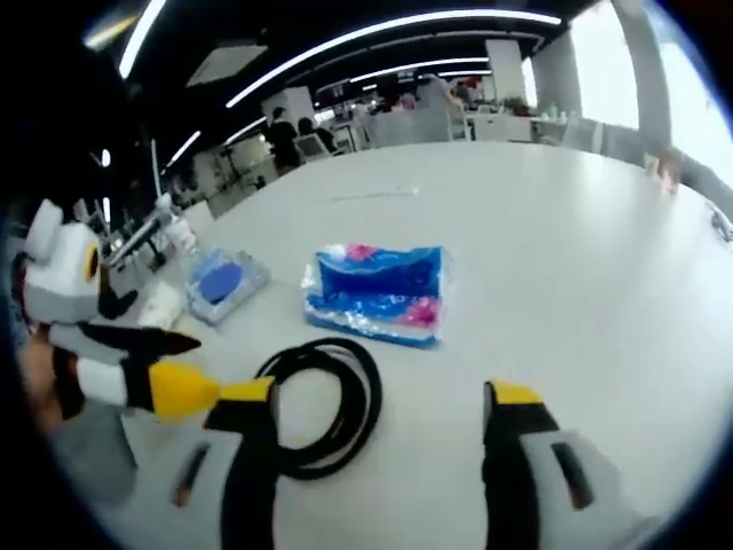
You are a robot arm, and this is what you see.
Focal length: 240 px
Which is farther from the spot the photo was taken from, the spot at 246,230 or the spot at 425,387? Tell me briefly.
=> That's the spot at 246,230.
Which is farther from the spot the photo was taken from, the spot at 243,160 or the spot at 368,411? Tell me briefly.
=> That's the spot at 243,160.
Which is farther from the spot the photo was taken from, the spot at 471,133 or the spot at 536,246? Tell me briefly.
=> That's the spot at 471,133.
If I'm looking through this camera, how far away is the spot at 452,342? Measure in cm. Tell me briefly.
=> About 16.9 cm from the camera.
Straight-line distance, the spot at 425,387 to the spot at 536,246? Measure in cm. Tell me briefly.
=> It comes to 20.1 cm.
